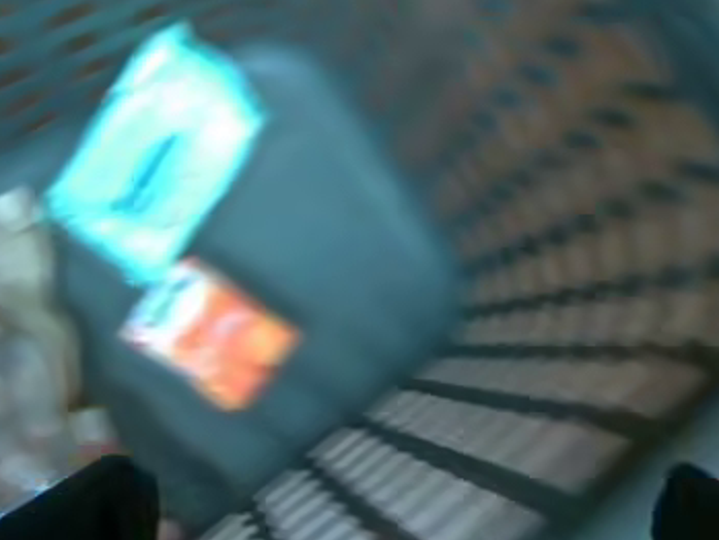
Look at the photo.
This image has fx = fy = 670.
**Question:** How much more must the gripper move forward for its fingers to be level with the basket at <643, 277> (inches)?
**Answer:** 6.6 inches forward.

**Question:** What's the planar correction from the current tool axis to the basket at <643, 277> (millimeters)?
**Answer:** You'd move 98 millimeters right and 53 millimeters down.

